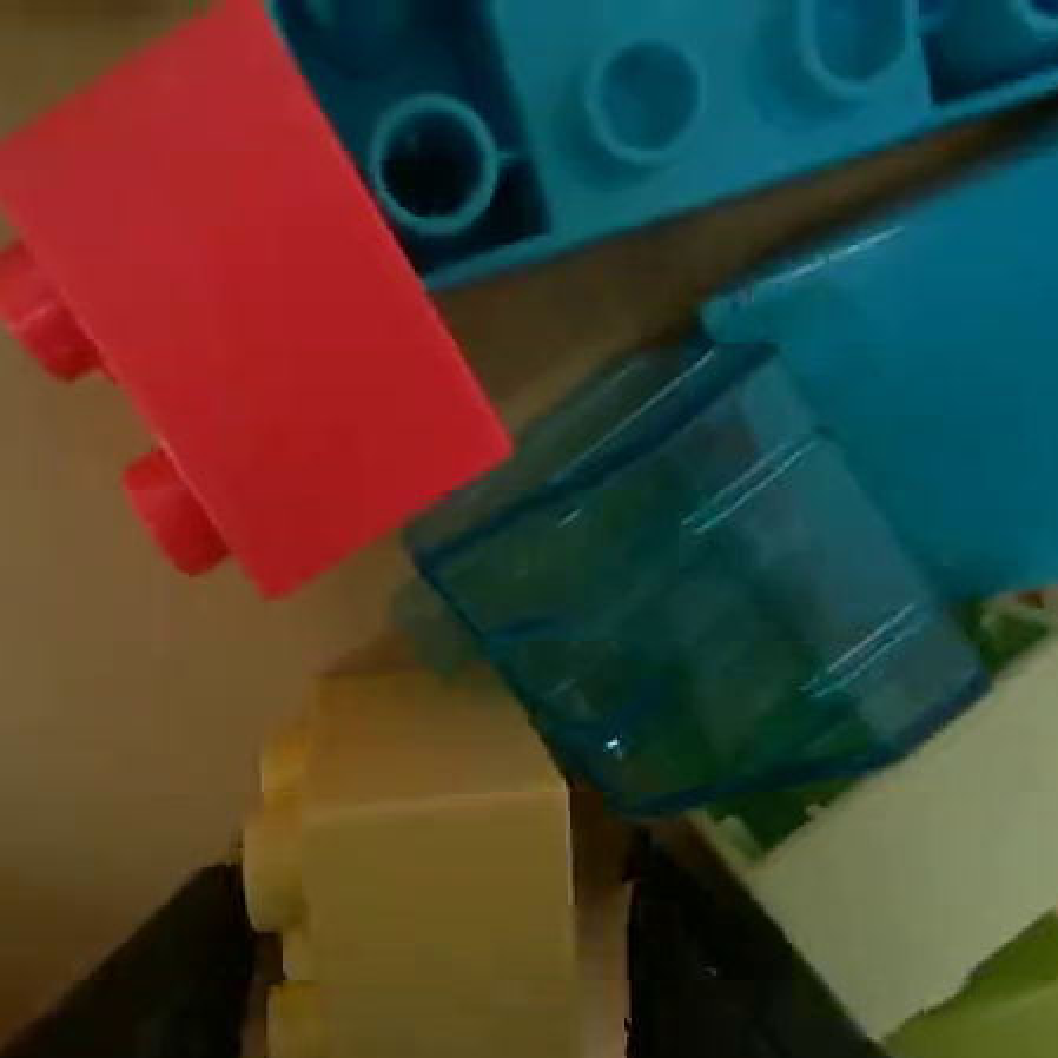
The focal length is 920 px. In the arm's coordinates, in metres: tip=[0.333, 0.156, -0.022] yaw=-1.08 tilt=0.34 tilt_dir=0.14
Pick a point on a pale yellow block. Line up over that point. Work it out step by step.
Pale yellow block: at (437, 946)
Spot straight below the gripper: (439, 908)
Offset right in the image ≈ -0.005 m
Offset up in the image ≈ 0.013 m (measured in the arm's xy plane; from this camera angle, the point appears below the landing spot)
Image right, in the arm's axes = (cos(yaw), sin(yaw)) = (cos(-1.08), sin(-1.08)) = (0.471, -0.882)
Image up, in the arm's axes = (-sin(yaw), cos(yaw)) = (0.882, 0.471)
Move = offset right × image right + offset up × image up = -0.005 × (0.471, -0.882) + 0.013 × (0.882, 0.471) = (0.009, 0.011) m
Goal = tip + move = (0.333, 0.156) + (0.009, 0.011) = (0.342, 0.167) m
Length of the move = √(0.009² + 0.011²) = 0.014 m
Lined up to begin with (within 0.02 m)? 0.014 < 0.02, so yes
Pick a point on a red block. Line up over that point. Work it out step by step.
Red block: at (250, 283)
Spot straight below the gripper: (439, 908)
Offset right in the image ≈ -0.015 m
Offset up in the image ≈ 0.057 m
Image right, in the arm's axes = (cos(yaw), sin(yaw)) = (cos(-1.08), sin(-1.08)) = (0.471, -0.882)
Image up, in the arm's axes = (-sin(yaw), cos(yaw)) = (0.882, 0.471)
Move = offset right × image right + offset up × image up = -0.015 × (0.471, -0.882) + 0.057 × (0.882, 0.471) = (0.043, 0.040) m
Goal = tip + move = (0.333, 0.156) + (0.043, 0.040) = (0.376, 0.196) m
Length of the move = √(0.043² + 0.040²) = 0.059 m
Lined up to begin with (within 0.02 m)? 0.059 ≥ 0.02, so no
